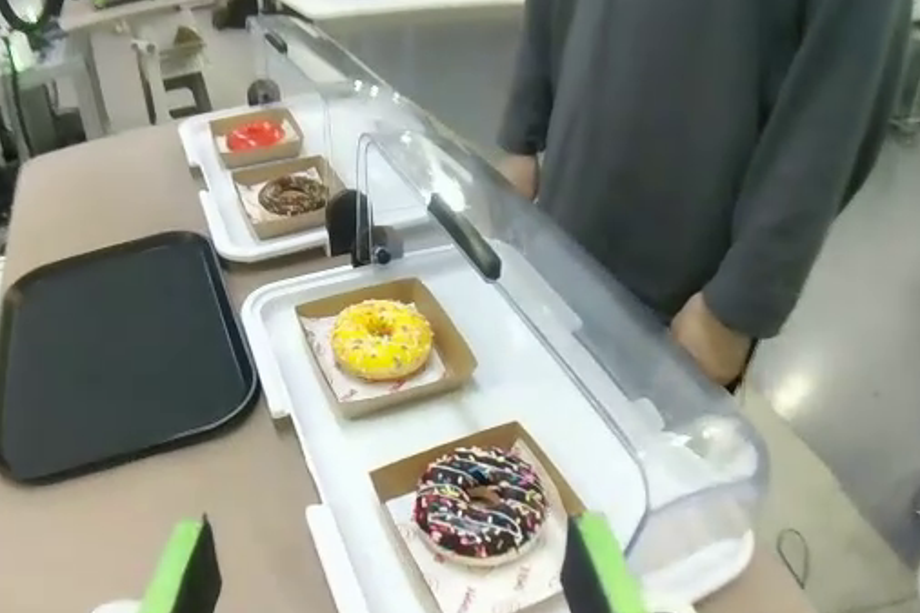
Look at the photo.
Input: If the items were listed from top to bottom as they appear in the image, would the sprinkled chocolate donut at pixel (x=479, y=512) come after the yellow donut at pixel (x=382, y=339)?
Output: yes
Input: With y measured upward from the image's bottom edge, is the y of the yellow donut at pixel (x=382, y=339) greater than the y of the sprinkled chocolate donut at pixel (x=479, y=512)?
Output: yes
